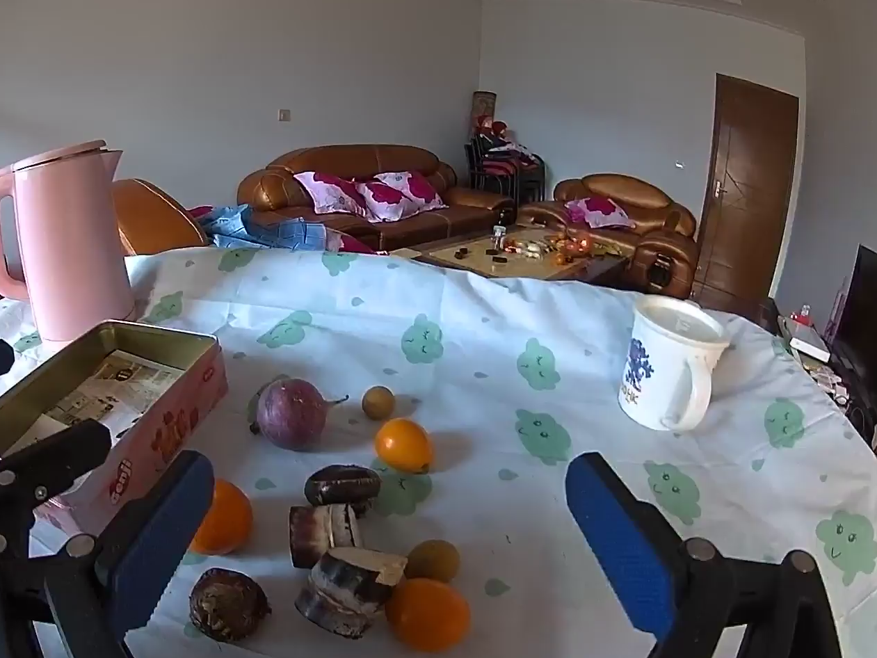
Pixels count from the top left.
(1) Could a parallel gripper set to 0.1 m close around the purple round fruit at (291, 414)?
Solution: Yes
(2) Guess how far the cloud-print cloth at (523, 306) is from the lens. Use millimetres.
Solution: 438 mm
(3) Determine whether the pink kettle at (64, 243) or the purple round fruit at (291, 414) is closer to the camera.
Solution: The purple round fruit
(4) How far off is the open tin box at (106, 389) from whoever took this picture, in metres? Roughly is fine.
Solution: 0.33 m
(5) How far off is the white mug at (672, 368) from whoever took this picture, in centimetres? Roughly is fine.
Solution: 29 cm
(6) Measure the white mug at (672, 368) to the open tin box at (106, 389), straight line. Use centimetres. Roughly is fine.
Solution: 49 cm
